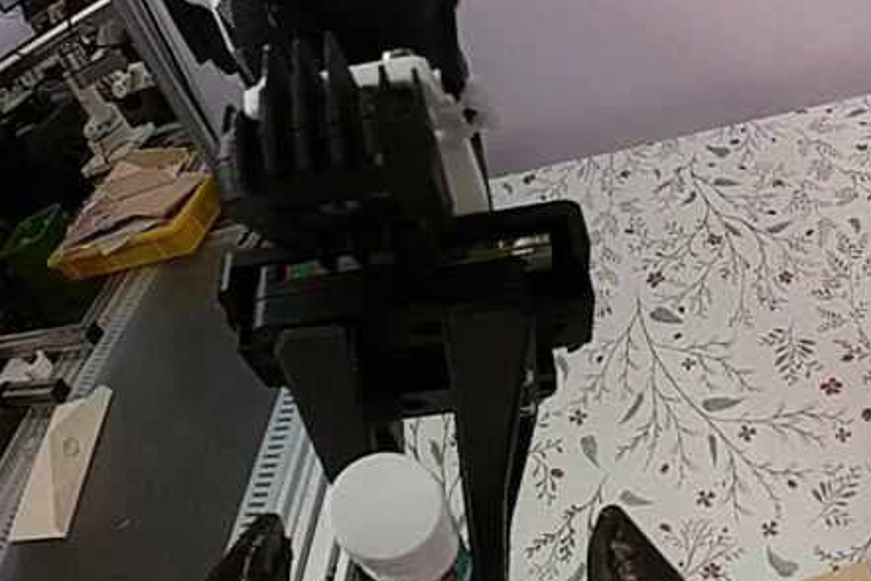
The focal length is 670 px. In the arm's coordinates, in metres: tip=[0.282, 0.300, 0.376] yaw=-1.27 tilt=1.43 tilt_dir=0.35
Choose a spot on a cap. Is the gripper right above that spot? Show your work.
Cap: pixel (391, 515)
Going straight down, the gripper lands at: (446, 551)
Gap right in the picture ≈ -0.008 m
Gap up in the picture ≈ 0.008 m
Picture right, in the arm's axes = (cos(yaw), sin(yaw)) = (cos(-1.27), sin(-1.27)) = (0.296, -0.955)
Picture up, in the arm's axes = (-sin(yaw), cos(yaw)) = (0.955, 0.296)
Move = gap right × picture right + gap up × picture up = -0.008 × (0.296, -0.955) + 0.008 × (0.955, 0.296) = (0.005, 0.010) m
Goal = tip + move = (0.282, 0.300) + (0.005, 0.010) = (0.287, 0.310) m
Distance to move = √(0.005² + 0.010²) = 0.011 m
Lined up (within 0.02 m)? 0.011 < 0.02, so yes
